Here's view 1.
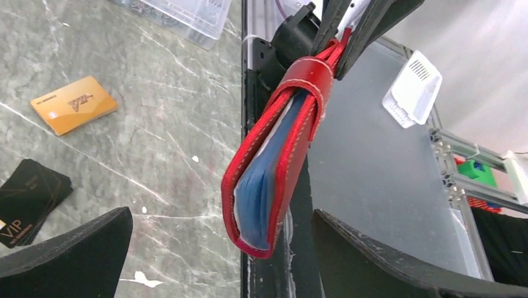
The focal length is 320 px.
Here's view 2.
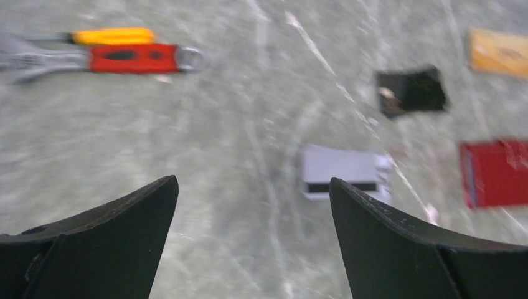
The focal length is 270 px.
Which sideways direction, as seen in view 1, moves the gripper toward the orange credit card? left
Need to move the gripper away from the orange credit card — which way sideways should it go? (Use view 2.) left
